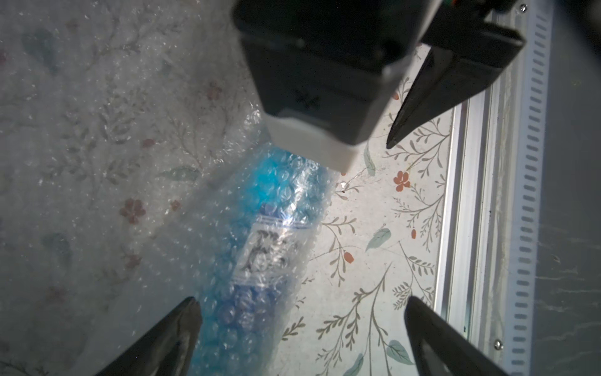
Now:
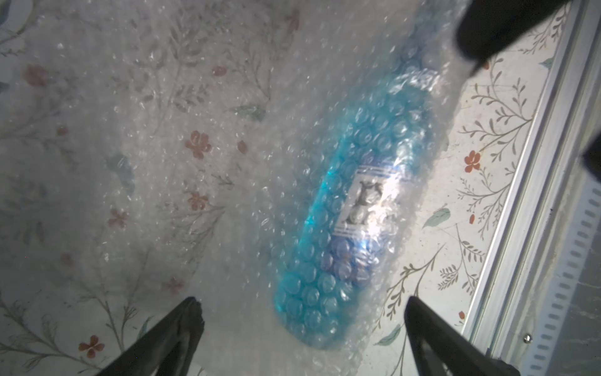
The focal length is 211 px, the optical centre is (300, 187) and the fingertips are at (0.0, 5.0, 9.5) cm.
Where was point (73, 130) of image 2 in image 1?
[9, 217]
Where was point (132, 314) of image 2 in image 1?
out of view
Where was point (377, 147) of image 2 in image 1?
[276, 197]
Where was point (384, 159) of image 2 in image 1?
[280, 208]
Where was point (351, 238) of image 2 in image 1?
[253, 286]
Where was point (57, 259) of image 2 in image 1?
out of view
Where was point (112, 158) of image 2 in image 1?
[48, 237]
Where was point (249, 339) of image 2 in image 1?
out of view
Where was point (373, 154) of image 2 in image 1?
[274, 204]
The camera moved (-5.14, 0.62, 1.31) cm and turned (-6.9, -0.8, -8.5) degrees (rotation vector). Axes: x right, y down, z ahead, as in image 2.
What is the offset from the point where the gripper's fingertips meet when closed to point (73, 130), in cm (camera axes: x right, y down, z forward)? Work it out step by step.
In image 1: (9, 217)
Lens distortion: small
With the camera's turn undone = (9, 217) rotated by (6.9, 0.8, 8.5) degrees = (17, 149)
Shift in x = 17 - 73 = -56 px
Pixels from centre = 17 - 300 = -283 px
Depth = (focal length * move right - pixels from centre * move ahead) / shift = (211 * (-5.14) - (-283) * 1.31) / (-56) = (-1084.54 - (-370.73)) / (-56) = -713.81 / (-56) = 12.7 cm
Right of the camera = (x - centre x) * depth / focal length = (73 - 300) * 12.7 / 211 = -13.7 cm
Down from the camera = (y - centre y) * depth / focal length = (130 - 187) * 12.7 / 211 = -3.4 cm
Offset = (right, down, depth) - fingertips = (-13.7, -3.4, 12.7) - (0.0, 5.0, 9.5) = (-13.7, -8.4, 3.2) cm
Between the fingers? no
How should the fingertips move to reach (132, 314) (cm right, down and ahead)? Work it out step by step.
In image 1: out of view, so can't triangulate
Depth: about 14.4 cm
Right of the camera: about -11.5 cm
Down from the camera: about 8.1 cm
Offset = (right, down, depth) - fingertips = (-11.5, 8.1, 14.4) - (0.0, 5.0, 9.5) = (-11.5, 3.1, 4.9) cm
Between the fingers? no
